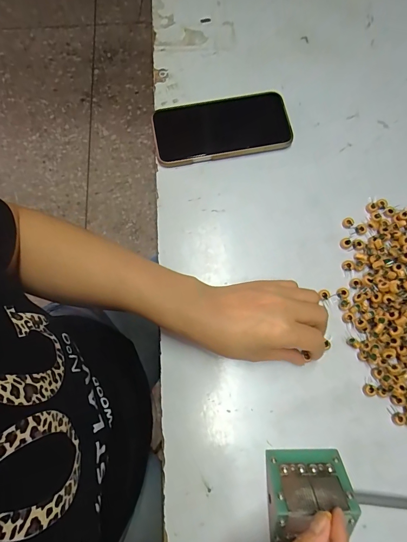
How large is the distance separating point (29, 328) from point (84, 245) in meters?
0.11

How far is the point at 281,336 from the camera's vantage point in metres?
0.27

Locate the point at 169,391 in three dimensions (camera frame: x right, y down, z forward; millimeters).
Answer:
(-33, 118, 318)

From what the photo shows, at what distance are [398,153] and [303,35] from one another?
0.21 meters

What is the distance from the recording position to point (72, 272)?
0.30 m

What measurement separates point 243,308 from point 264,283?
0.131 feet

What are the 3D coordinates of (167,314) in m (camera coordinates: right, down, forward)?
(-0.031, 0.037, 0.278)

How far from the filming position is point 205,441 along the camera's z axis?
1.015 feet

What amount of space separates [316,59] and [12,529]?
558 mm

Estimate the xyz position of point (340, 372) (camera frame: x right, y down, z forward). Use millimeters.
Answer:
(138, 102, 326)

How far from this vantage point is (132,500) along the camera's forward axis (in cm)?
41.5

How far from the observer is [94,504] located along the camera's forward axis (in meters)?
0.23

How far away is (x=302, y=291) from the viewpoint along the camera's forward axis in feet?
0.98

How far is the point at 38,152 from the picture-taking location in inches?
51.28

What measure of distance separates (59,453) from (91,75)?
1.62 metres

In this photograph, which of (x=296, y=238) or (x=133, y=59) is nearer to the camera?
(x=296, y=238)

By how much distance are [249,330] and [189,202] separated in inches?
6.97

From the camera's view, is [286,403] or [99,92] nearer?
[286,403]

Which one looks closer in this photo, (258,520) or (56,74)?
(258,520)

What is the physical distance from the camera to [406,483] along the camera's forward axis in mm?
301

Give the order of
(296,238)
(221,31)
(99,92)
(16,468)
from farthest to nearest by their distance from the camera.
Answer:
(99,92) > (221,31) > (296,238) > (16,468)

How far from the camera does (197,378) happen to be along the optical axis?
32.2 cm

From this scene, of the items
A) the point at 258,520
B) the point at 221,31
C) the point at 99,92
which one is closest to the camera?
the point at 258,520
